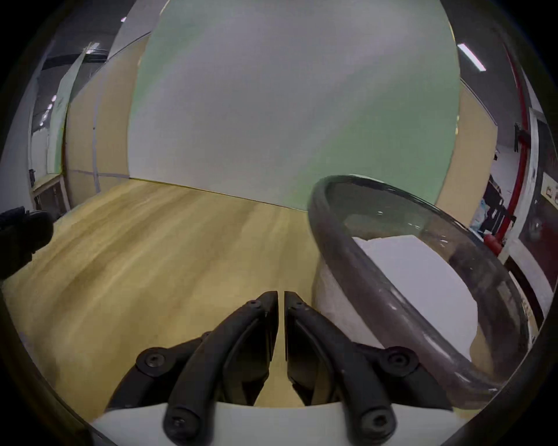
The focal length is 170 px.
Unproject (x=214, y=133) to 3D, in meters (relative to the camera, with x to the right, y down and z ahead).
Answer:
(-0.175, -0.247, 0.387)

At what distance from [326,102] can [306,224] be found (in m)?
0.306

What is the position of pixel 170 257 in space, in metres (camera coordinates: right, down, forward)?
(-0.175, 0.056, 0.227)

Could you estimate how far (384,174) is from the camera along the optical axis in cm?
37.1

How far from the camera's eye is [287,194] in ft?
1.449

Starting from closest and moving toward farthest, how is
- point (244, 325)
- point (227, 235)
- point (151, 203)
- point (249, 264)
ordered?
point (244, 325), point (249, 264), point (227, 235), point (151, 203)

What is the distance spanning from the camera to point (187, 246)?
259mm

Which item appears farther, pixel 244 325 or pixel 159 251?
pixel 159 251

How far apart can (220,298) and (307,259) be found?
16.2 centimetres

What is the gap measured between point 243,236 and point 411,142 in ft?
1.596

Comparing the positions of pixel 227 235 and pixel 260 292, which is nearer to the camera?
pixel 260 292

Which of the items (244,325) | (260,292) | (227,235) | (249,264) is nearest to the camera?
(244,325)

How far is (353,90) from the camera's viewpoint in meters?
0.288

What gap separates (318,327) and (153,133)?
65.0 centimetres

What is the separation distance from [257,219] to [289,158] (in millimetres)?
175

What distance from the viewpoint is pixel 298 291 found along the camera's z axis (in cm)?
22.3

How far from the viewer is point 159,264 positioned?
0.209 meters

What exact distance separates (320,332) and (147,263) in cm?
26.8

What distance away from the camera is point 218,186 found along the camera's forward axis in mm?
458

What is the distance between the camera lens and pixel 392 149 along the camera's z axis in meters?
0.336

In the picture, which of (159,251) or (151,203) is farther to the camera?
(151,203)

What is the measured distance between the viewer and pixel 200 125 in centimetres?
37.8

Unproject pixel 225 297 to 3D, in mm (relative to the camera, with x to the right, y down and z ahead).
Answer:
(-68, 96, 193)
